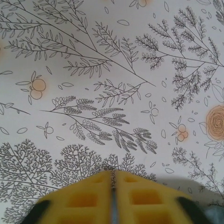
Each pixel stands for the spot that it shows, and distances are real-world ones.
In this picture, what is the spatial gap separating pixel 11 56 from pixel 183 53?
15.9 cm

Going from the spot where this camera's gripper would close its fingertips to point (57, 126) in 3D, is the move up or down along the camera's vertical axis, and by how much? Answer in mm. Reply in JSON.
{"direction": "up", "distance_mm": 22}

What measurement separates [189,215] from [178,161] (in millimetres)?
142

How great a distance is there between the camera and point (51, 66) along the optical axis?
0.477 ft

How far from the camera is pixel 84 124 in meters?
0.155

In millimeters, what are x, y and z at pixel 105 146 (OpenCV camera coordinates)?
(-5, 31, 162)

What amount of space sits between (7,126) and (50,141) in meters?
0.034

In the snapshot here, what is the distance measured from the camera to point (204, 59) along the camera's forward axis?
19.6cm

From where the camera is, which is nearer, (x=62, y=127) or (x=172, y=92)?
(x=62, y=127)

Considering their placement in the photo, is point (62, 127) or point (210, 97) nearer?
point (62, 127)

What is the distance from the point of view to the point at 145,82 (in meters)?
0.173

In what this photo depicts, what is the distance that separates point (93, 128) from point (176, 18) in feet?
0.456

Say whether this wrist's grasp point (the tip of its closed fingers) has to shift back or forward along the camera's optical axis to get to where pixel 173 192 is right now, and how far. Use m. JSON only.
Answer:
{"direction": "back", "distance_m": 0.026}

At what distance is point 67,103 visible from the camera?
15.0 cm

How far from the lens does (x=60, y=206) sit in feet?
0.199

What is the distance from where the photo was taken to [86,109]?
0.155m

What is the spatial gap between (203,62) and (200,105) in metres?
0.047

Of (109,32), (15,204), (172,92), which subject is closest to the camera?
(15,204)

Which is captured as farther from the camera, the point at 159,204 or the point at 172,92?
the point at 172,92

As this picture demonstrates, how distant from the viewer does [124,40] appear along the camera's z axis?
16.6 cm

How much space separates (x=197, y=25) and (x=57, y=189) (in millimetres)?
211

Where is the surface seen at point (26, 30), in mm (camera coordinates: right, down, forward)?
(-67, -63, 139)

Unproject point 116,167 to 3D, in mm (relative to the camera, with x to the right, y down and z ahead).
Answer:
(4, 51, 166)

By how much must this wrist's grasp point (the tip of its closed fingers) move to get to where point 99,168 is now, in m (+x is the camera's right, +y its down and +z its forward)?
(-0.012, 0.015, 0.067)

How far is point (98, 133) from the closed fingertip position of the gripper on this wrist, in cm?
6.9

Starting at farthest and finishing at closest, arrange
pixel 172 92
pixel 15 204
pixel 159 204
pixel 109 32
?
pixel 172 92 > pixel 109 32 > pixel 15 204 > pixel 159 204

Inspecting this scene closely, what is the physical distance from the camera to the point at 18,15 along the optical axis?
0.137 meters
